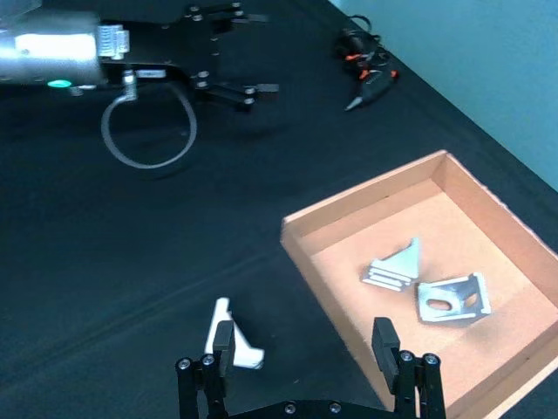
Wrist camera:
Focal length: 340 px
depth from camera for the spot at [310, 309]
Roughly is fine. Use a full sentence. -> The spot at [310, 309] sits 12 inches from the camera.
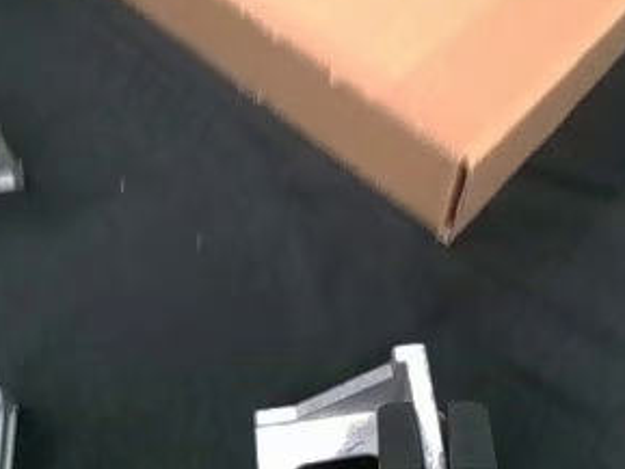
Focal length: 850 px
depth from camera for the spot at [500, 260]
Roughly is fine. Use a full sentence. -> The spot at [500, 260] sits 10 inches from the camera.
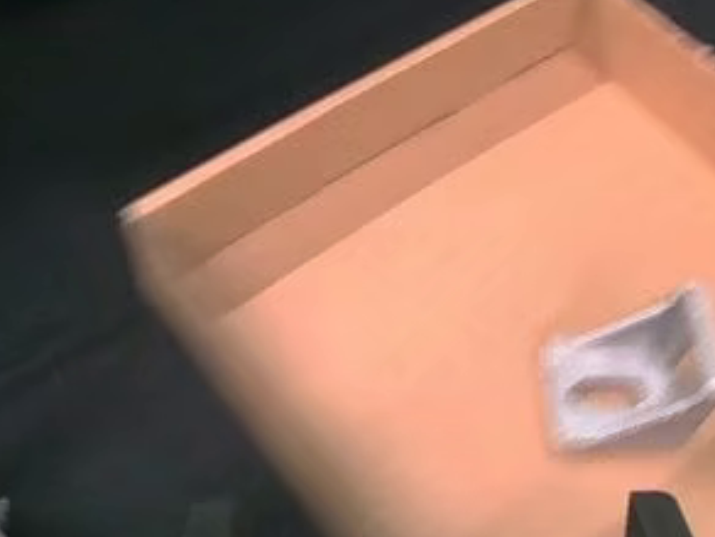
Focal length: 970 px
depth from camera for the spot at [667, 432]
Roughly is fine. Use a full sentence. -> The spot at [667, 432] sits 11 inches from the camera.
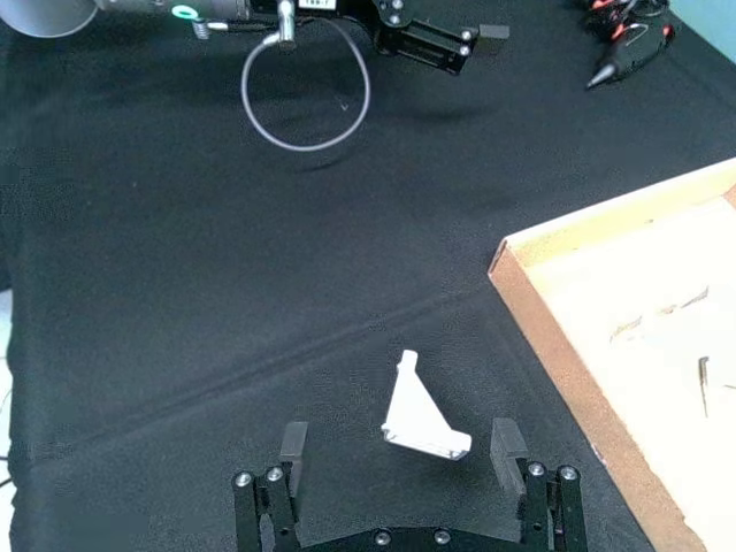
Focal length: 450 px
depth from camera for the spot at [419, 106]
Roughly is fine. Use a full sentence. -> The spot at [419, 106] sits 14 inches from the camera.
